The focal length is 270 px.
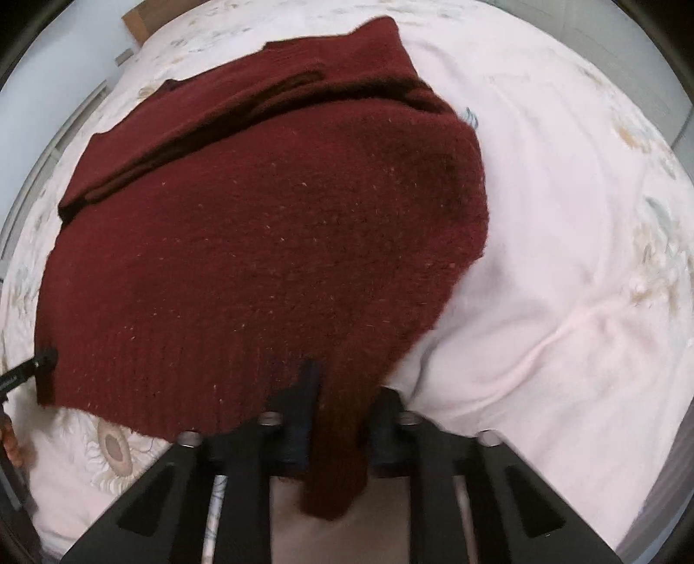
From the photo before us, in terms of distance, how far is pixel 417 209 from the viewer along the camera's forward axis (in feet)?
0.395

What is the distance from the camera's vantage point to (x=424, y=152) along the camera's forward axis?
4.65 inches

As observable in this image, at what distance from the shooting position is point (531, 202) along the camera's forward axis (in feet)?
0.400

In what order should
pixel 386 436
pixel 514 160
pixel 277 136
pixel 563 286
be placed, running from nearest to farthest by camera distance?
1. pixel 386 436
2. pixel 563 286
3. pixel 514 160
4. pixel 277 136

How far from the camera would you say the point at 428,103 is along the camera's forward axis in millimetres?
145

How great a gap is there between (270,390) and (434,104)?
0.202 metres

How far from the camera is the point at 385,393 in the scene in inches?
3.72

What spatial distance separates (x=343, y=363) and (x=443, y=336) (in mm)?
46

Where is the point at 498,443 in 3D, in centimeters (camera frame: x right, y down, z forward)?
(4.7, 4.5, 6.2)

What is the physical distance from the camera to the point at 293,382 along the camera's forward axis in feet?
0.365

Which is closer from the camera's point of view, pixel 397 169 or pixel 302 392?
pixel 302 392

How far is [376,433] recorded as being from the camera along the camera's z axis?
0.074 metres

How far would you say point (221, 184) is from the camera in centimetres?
14.9

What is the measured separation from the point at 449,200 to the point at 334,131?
8.5cm

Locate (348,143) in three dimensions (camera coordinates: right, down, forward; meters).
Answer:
(0.003, -0.089, 0.138)

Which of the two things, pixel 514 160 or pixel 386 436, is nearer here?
pixel 386 436

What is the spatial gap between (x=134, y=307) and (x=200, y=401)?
0.082 meters
